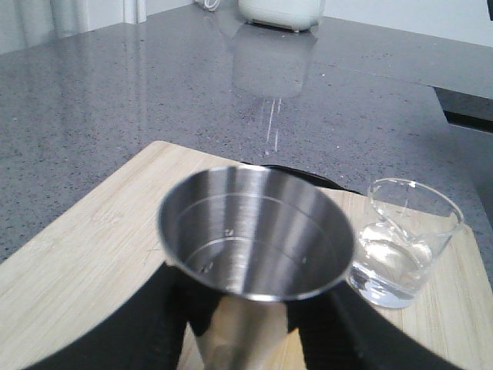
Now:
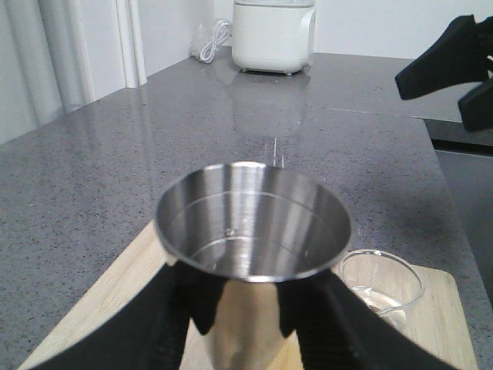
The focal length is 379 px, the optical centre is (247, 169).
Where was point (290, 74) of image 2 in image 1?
[298, 31]
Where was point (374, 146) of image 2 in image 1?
[384, 106]
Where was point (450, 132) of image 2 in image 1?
[459, 104]
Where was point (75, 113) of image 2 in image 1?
[68, 39]
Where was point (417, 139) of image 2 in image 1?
[428, 104]
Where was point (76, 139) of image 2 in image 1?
[67, 63]
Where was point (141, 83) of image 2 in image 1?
[140, 21]
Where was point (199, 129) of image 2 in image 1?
[201, 70]
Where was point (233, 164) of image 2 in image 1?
moved
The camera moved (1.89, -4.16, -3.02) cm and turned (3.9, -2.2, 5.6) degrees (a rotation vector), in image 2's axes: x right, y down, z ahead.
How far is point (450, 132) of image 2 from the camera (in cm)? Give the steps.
Match in image 1: (459, 104)
Lens distortion: small
Without the rotation = (459, 104) rotated by (-3.9, 2.2, -5.6) degrees = (470, 108)
Shift in y = 108 - 132 = -24 px
Pixels from centre = 108 - 169 = -61 px
Depth = (focal length · move down - pixels from centre · move ahead) / shift = (379 · (-4.16) - (-61) · (-3.02)) / (-24) = (-1576.64 - 184.22) / (-24) = -1760.86 / (-24) = 73.4 cm
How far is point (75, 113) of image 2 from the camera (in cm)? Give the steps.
Match in image 1: (68, 39)
Lens distortion: small
Without the rotation = (68, 39) rotated by (-3.9, 2.2, -5.6) degrees = (79, 86)
Shift in y = 86 - 113 = -27 px
Pixels from centre = 86 - 169 = -83 px
Depth = (focal length · move down - pixels from centre · move ahead) / shift = (379 · (-4.16) - (-83) · (-3.02)) / (-27) = (-1576.64 - 250.66) / (-27) = -1827.3 / (-27) = 67.7 cm
